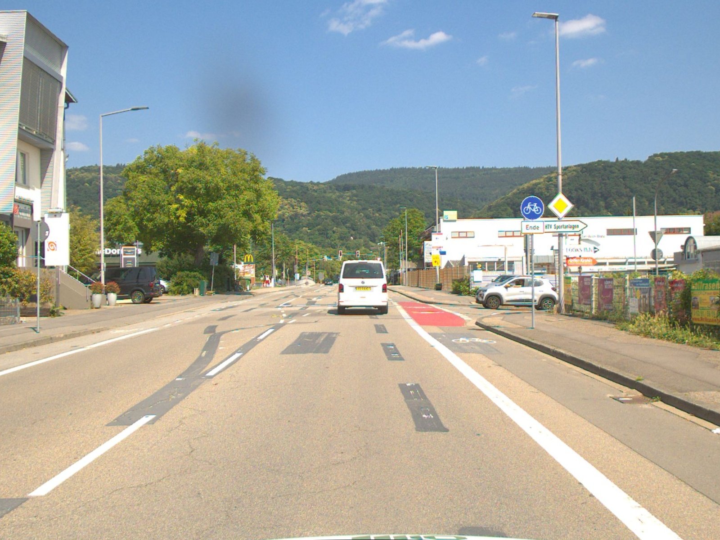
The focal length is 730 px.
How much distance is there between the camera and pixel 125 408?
871cm

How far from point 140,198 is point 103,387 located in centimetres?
4613

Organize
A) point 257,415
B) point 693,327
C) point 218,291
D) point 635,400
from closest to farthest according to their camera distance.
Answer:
1. point 257,415
2. point 635,400
3. point 693,327
4. point 218,291

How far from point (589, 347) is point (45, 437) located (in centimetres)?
1002

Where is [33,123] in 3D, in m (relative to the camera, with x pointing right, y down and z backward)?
(-15.61, -6.68, -35.00)

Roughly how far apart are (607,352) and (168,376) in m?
7.59

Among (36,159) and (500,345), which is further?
(36,159)

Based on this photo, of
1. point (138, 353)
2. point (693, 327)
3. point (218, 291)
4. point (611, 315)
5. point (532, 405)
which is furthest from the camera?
point (218, 291)

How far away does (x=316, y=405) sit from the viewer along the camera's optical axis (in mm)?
8560

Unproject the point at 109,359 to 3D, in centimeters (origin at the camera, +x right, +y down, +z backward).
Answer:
(-500, 171, -1458)

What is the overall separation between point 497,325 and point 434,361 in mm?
8122

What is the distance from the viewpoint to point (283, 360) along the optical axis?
1317 centimetres

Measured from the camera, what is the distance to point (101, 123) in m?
37.0

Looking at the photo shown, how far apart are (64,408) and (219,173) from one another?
46.9 m

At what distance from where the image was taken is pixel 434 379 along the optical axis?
10791 millimetres

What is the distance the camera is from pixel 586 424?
24.8ft

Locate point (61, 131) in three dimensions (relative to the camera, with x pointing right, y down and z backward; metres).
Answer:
(-15.53, -6.89, -38.03)

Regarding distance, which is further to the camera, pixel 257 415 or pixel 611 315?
pixel 611 315

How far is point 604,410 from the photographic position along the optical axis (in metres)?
8.42

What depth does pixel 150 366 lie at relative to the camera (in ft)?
42.3

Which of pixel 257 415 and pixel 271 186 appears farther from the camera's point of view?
pixel 271 186

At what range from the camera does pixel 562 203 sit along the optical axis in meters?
23.0

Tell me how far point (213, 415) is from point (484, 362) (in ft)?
19.9
